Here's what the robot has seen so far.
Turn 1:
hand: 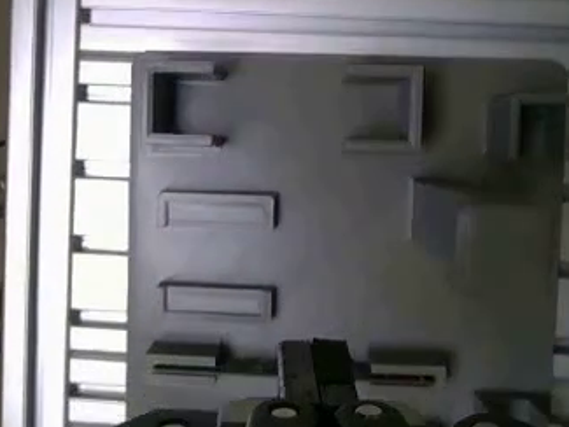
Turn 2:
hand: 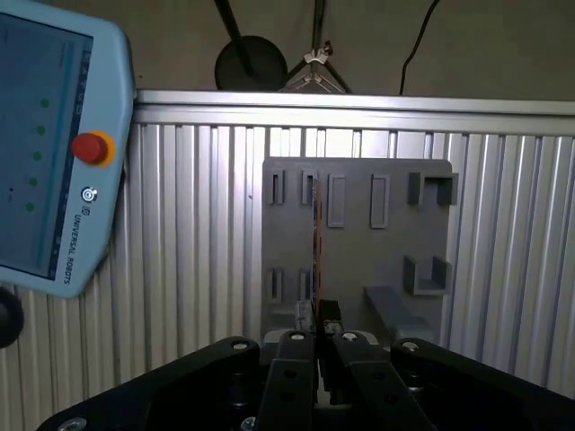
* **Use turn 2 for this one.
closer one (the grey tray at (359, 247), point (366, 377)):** point (366, 377)
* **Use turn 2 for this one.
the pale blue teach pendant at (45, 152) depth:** 366 mm
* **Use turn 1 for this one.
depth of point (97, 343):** 365 mm
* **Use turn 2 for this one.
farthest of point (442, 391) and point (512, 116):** point (512, 116)
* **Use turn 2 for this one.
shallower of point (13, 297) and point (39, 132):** point (39, 132)
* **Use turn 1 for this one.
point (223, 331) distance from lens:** 352 mm
